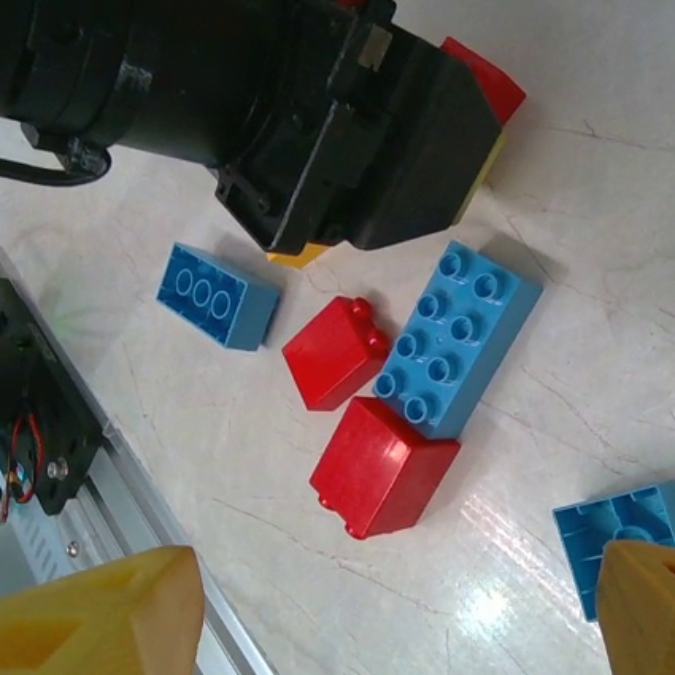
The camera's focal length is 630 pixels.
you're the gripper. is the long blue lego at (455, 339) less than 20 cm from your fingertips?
Yep

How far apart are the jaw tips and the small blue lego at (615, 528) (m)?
Something like 0.112 m.

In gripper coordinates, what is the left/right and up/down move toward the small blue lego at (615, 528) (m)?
Shift 0.065 m right and 0.057 m down.

